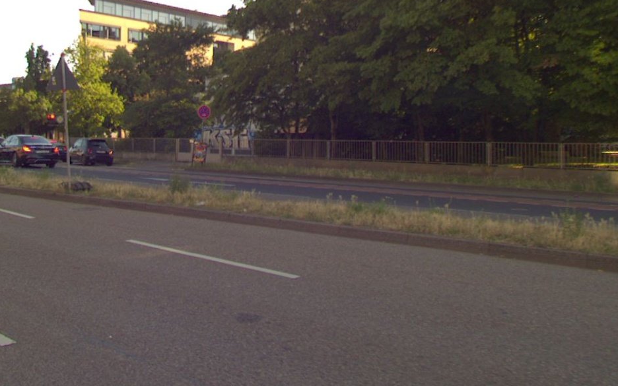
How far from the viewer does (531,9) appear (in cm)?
2387

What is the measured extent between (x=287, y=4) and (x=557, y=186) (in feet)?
53.0

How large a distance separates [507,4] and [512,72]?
11.4 feet

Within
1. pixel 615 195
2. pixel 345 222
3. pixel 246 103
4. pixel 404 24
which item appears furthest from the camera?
pixel 246 103

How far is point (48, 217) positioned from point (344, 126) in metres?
25.8

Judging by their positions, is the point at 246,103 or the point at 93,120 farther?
the point at 93,120

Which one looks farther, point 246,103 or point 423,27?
point 246,103

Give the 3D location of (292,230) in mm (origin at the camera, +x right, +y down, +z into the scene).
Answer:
(-261, 523, 9686)

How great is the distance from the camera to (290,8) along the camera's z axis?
27268mm

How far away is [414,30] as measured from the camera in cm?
2355

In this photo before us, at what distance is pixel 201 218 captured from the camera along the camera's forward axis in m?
10.8

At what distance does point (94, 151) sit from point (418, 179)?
694 inches

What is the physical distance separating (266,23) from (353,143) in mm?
9980

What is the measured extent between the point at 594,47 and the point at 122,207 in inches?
629

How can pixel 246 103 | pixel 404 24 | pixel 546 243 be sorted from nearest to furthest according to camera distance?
pixel 546 243 < pixel 404 24 < pixel 246 103

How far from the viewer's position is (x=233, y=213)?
10.5 meters

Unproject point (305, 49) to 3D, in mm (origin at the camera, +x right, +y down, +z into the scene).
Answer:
(-190, -6278, 29685)

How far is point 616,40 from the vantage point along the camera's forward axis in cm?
2137

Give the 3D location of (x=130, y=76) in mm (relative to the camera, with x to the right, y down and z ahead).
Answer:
(-16683, -10618, 59711)

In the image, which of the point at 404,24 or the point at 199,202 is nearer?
the point at 199,202

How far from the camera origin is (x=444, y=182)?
22.5 metres

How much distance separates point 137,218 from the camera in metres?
10.8

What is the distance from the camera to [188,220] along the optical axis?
1063 centimetres
